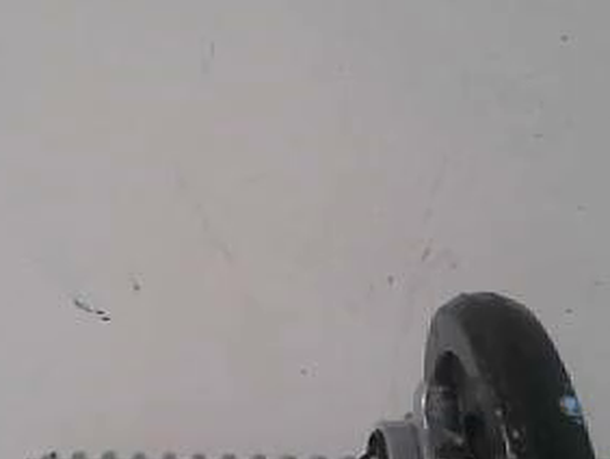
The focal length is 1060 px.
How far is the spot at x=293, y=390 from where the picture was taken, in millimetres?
291
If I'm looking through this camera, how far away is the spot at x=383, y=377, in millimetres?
296
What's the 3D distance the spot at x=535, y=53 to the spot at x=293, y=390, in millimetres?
205
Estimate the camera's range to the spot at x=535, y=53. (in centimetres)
43.4
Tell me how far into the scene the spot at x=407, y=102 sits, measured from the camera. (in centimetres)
40.4
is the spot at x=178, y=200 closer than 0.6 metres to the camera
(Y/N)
Y
